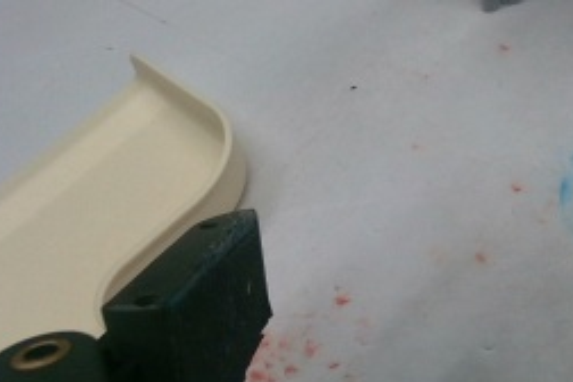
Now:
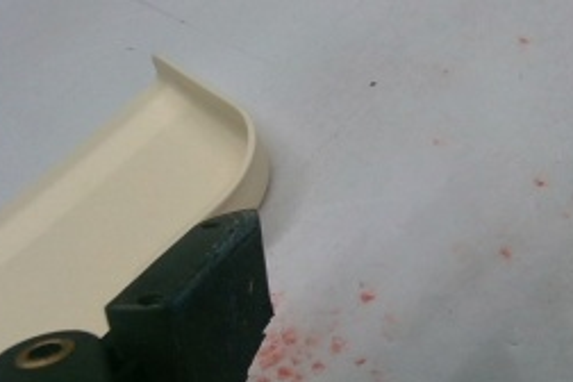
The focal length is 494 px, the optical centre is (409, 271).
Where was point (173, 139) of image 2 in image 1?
[151, 140]
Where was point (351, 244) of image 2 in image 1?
[327, 247]
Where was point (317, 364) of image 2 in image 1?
[289, 368]
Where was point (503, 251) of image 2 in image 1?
[479, 256]
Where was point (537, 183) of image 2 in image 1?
[514, 188]
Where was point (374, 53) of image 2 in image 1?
[355, 57]
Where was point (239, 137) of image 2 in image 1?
[216, 139]
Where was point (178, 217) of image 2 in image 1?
[153, 218]
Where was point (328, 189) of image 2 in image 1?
[306, 192]
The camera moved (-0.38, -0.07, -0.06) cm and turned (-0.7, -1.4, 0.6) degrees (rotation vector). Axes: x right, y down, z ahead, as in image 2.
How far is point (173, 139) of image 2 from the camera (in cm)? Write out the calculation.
Same point in image 1: (151, 140)
Lens distortion: small
Corrected for the turn = (151, 140) rotated by (0.7, 1.4, -0.6) degrees = (164, 138)
Shift in x = 164 - 173 = -9 px, too small to triangulate
Depth by eye ≈ 20.5 cm
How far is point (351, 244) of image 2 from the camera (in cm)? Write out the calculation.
Same point in image 1: (327, 247)
Lens distortion: small
Corrected for the turn = (327, 247) rotated by (0.7, 1.4, -0.6) degrees = (339, 242)
Shift in x = 339 - 351 = -12 px
Pixels from centre = 339 - 409 = -70 px
Depth = (focal length × move right - pixels from centre × move ahead) / shift = (494 × (-0.38) - (-70) × (-0.06)) / (-12) = (-187.72 - 4.2) / (-12) = -191.92 / (-12) = 16.0 cm
